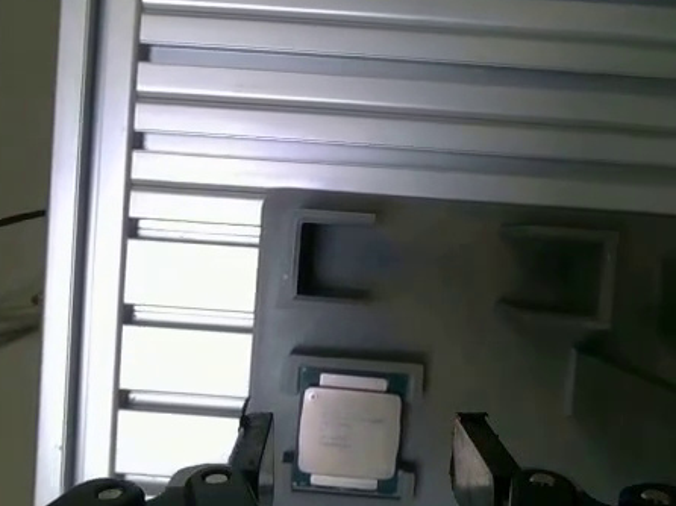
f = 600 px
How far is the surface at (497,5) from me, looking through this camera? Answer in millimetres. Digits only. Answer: 270
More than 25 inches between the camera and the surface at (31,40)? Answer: yes
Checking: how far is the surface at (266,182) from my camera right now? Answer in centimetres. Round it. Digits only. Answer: 27
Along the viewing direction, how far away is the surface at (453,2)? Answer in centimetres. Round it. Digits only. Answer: 27
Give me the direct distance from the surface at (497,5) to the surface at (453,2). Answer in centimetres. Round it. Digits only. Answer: 2
